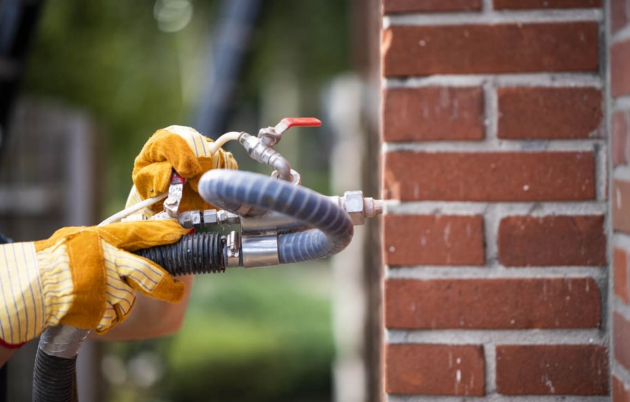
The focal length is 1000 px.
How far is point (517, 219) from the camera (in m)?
1.050
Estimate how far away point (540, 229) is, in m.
1.047
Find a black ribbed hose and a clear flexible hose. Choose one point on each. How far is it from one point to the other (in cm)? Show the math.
Black ribbed hose: pixel (189, 254), depth ≈ 91.5 cm
Clear flexible hose: pixel (285, 204), depth ≈ 81.4 cm
Difference across the image ≈ 10.2 cm
Depth difference = 91.5 - 81.4 = 10.1 cm
Straight-line distance = sqrt(difference across the image^2 + depth difference^2) = sqrt(10.2^2 + 10.1^2) = 14.4 cm
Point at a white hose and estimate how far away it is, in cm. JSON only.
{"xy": [133, 209], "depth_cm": 95.4}
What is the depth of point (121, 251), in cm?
89.0
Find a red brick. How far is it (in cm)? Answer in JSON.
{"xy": [492, 304], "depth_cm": 105.5}
